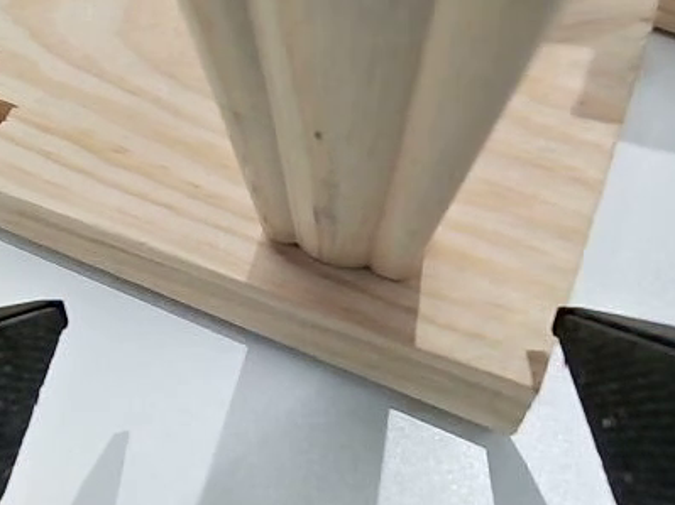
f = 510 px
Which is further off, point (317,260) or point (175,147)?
Point (175,147).
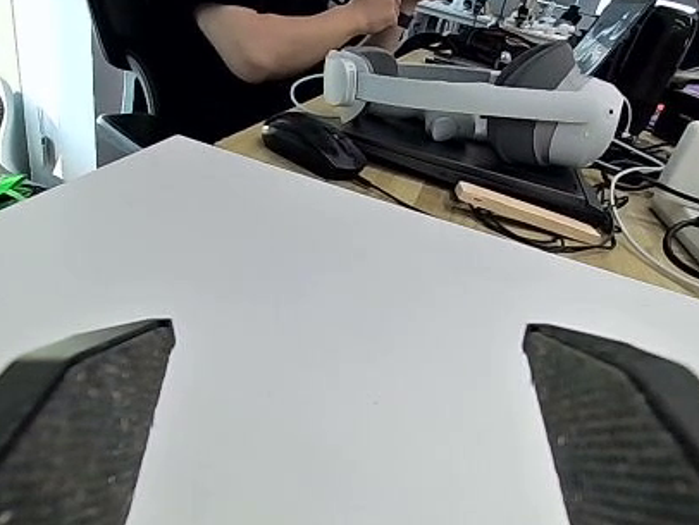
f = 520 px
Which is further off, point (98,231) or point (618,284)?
Point (618,284).
